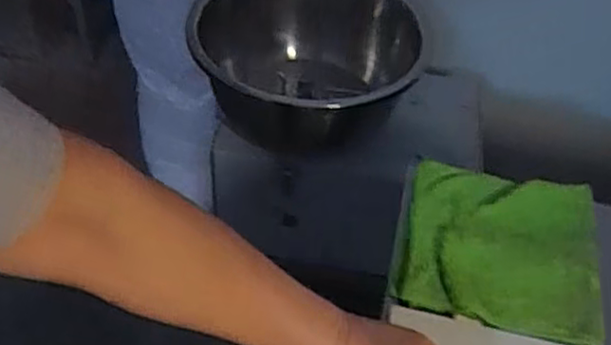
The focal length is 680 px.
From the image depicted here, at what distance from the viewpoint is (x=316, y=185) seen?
115.7 cm

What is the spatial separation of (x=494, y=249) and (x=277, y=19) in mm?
705

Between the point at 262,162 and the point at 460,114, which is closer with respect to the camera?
the point at 262,162

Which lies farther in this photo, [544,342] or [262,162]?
[262,162]

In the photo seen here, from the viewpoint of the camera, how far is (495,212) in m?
0.744

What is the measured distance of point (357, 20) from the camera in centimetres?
135.3

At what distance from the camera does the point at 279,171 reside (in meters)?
1.160

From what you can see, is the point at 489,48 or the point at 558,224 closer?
the point at 558,224

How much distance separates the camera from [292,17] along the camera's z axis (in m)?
1.266

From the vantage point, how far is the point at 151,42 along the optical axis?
1528 mm

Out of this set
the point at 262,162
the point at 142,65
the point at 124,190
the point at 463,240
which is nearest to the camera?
the point at 124,190

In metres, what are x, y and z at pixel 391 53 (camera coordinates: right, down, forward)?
(0.171, -0.237, 1.350)

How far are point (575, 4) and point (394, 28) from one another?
1.188 ft

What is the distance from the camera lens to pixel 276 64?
1250mm

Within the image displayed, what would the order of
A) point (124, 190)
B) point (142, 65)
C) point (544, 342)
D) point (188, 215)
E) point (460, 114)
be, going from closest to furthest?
1. point (124, 190)
2. point (188, 215)
3. point (544, 342)
4. point (460, 114)
5. point (142, 65)

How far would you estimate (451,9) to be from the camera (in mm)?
1389

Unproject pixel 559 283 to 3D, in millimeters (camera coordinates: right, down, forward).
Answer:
(249, 108, 676)

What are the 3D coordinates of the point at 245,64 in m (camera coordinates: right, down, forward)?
(-0.111, -0.198, 1.234)

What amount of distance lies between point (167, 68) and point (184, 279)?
1151mm

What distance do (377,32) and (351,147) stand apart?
34.7 cm

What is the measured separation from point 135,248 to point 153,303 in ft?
0.156

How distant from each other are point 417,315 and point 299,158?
49.8cm

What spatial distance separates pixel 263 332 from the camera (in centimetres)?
46.4
